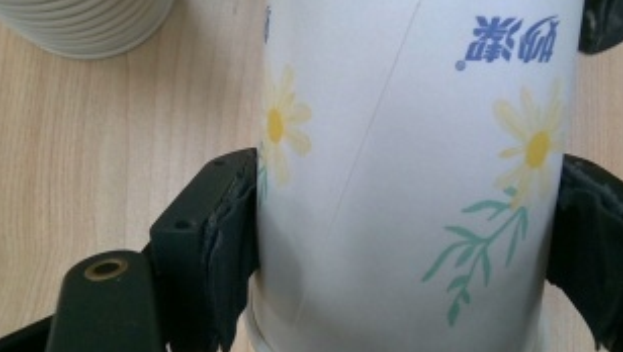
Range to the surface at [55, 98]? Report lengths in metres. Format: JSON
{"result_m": 0.194}
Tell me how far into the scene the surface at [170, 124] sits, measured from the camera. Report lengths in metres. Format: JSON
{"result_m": 0.193}
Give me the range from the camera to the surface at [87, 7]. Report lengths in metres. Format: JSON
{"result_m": 0.160}
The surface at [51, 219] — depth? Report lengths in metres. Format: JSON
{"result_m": 0.189}
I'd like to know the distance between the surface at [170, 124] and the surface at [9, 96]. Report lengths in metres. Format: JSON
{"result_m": 0.068}
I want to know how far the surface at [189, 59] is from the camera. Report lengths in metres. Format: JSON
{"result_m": 0.196}
